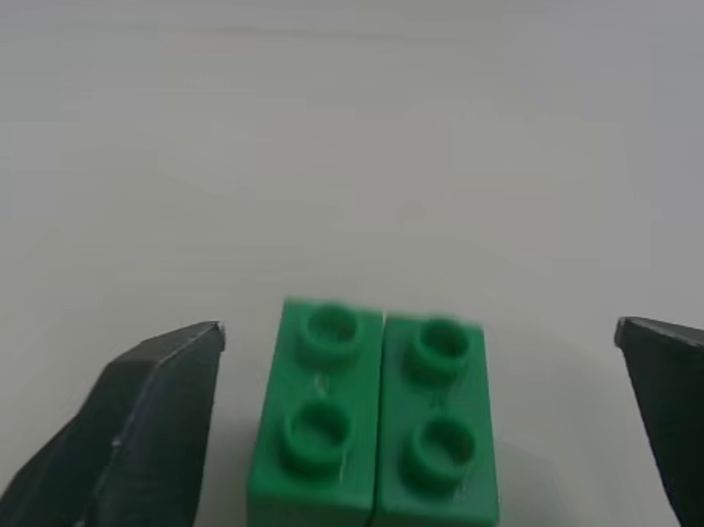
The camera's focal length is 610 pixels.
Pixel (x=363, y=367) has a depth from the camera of 89 mm.
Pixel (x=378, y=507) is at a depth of 74 mm.
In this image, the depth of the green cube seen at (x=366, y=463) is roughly 78 mm.
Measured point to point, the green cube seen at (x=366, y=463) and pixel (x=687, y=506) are 43 mm apart.
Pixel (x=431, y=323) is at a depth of 94 mm.
